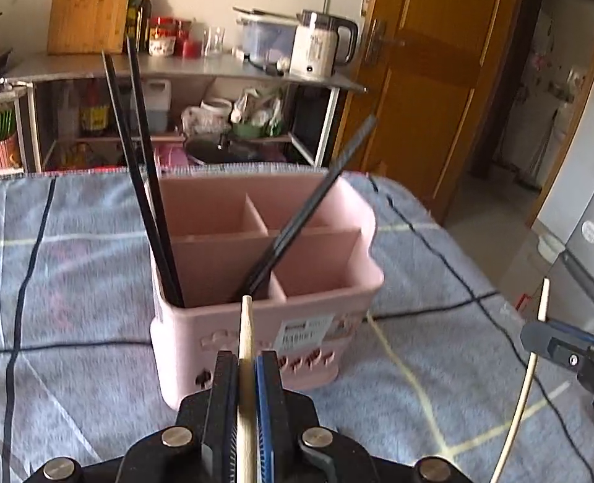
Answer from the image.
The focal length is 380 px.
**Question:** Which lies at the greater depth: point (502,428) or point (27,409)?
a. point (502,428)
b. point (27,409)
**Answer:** a

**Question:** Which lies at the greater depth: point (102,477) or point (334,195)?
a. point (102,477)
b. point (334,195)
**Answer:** b

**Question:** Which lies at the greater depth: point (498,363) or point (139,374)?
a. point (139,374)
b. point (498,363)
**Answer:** b

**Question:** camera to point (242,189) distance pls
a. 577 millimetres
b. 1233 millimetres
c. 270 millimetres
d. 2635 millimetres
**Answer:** c

